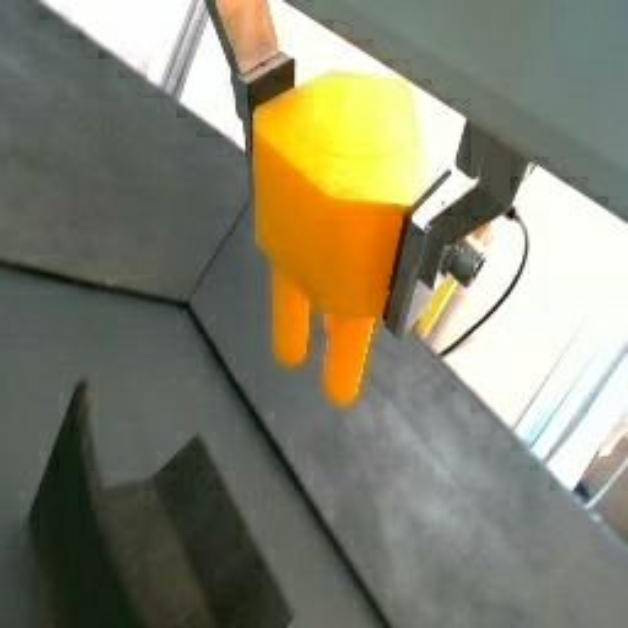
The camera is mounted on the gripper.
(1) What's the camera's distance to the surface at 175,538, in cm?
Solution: 25.5 cm
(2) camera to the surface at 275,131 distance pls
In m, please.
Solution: 0.128 m
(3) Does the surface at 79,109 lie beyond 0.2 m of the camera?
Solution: Yes
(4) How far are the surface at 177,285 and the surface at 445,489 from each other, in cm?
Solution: 35.9 cm
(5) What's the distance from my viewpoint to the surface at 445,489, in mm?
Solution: 374 mm
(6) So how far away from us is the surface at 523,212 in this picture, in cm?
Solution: 50.0 cm
